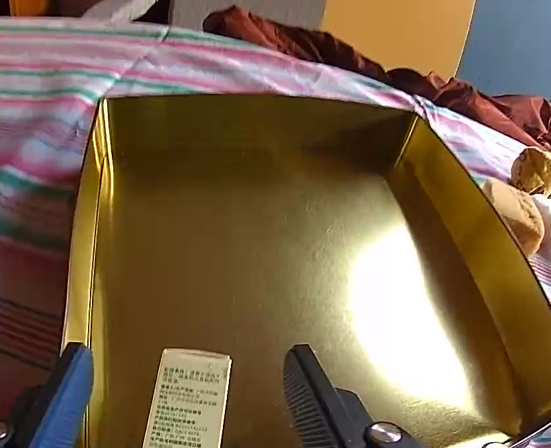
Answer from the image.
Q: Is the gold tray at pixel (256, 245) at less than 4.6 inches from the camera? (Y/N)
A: N
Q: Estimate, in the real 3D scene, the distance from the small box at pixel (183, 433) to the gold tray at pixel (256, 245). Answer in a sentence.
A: Going straight from the small box at pixel (183, 433) to the gold tray at pixel (256, 245) covers 5.7 inches.
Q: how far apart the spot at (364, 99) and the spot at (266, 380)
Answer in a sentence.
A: From the spot at (364, 99) to the spot at (266, 380) it is 14.0 inches.
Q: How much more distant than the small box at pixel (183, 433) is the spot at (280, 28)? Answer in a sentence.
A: Seen from the camera, the spot at (280, 28) lies further off than the small box at pixel (183, 433) by about 18.0 inches.
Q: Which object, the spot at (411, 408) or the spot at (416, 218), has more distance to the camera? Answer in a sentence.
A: Given the spot at (411, 408) and the spot at (416, 218), the farther one from the lens is the spot at (416, 218).
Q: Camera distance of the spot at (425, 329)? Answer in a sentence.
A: The spot at (425, 329) has a depth from the camera of 9.8 inches.
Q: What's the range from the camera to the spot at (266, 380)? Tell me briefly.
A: The spot at (266, 380) sits 8.0 inches from the camera.
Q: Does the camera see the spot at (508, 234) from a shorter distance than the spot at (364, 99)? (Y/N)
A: Y
